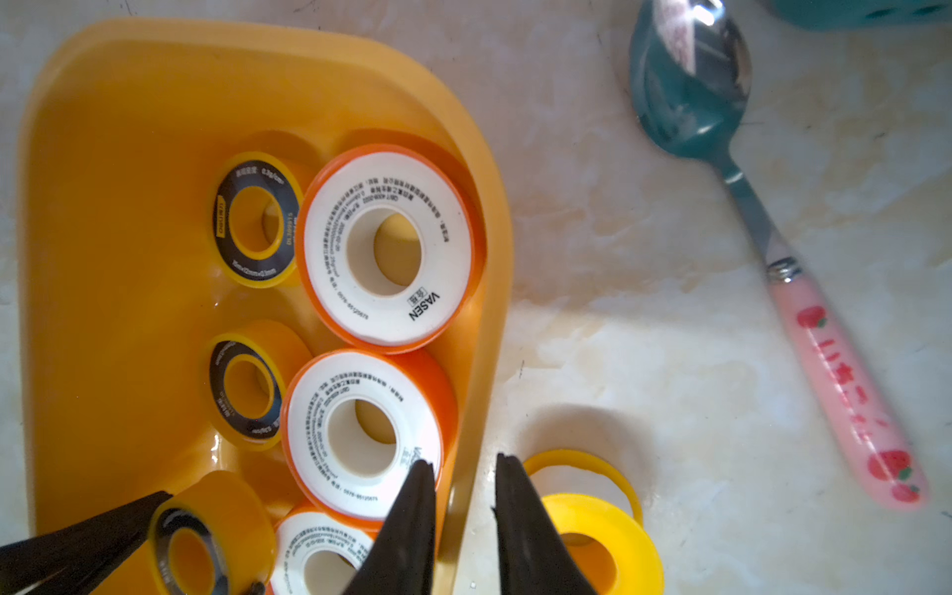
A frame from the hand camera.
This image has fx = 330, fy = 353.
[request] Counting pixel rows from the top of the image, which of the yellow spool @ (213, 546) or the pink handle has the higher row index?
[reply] The yellow spool
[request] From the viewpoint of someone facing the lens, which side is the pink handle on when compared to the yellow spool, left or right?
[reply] Left
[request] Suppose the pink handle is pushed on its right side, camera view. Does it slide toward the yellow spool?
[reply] Yes
